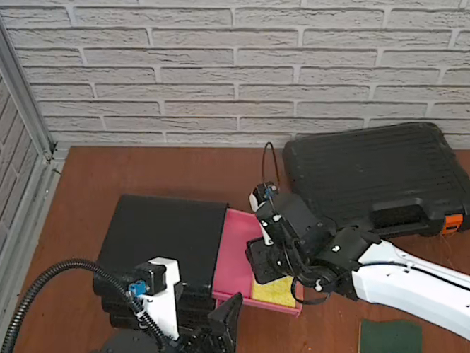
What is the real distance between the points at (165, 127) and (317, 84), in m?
0.379
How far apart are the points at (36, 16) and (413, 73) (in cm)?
79.1
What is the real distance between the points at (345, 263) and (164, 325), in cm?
22.5
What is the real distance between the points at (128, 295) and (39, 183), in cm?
77.6
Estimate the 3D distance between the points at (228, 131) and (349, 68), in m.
0.326
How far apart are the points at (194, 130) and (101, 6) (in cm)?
35.5
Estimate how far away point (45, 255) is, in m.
1.043
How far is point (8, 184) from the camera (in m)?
1.114
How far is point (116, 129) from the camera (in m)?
1.235
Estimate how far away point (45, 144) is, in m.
1.238
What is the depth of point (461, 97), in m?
1.173
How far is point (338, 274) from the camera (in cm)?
60.9
